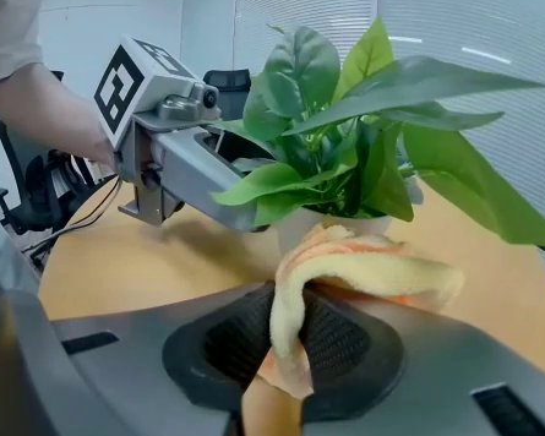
Which is the more faraway one, point <189, 54> or point <195, 92>? Answer: point <189, 54>
What depth would a depth sensor at the camera report for point <123, 115>? Give it in mm. Digits only. Answer: 113
How far is point <127, 141> from where the picture was taken? Give it in mm. Digits only. Answer: 122
how about point <130, 83>, is it farther than 190 mm from the camera Answer: No
Looking at this photo, what's the depth of point <243, 97>? Give it in mm. Digits only. Answer: 1106
What's the range from the camera to point <179, 181>? Give it in mm. Digits only. Answer: 129
